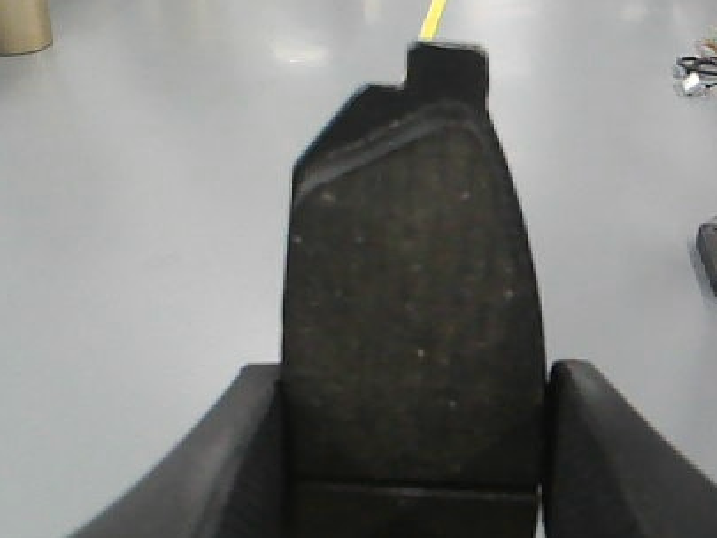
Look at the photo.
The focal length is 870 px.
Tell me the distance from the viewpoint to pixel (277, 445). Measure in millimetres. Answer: 109 mm
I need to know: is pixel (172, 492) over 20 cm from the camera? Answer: no
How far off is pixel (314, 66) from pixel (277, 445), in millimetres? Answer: 3081 mm
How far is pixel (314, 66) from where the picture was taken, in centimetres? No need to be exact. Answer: 310 cm
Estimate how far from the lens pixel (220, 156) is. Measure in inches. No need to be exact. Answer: 99 in
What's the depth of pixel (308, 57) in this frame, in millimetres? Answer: 3183 mm
